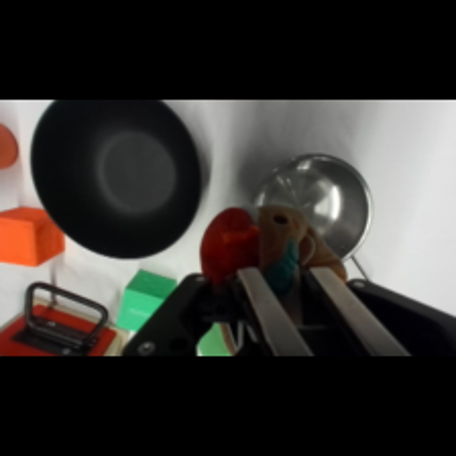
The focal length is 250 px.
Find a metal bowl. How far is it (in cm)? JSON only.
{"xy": [334, 198], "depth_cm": 28.7}
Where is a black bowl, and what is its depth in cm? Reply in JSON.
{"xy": [121, 178], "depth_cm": 30.3}
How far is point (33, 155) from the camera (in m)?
0.242
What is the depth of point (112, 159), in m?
0.298
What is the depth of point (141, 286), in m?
0.309
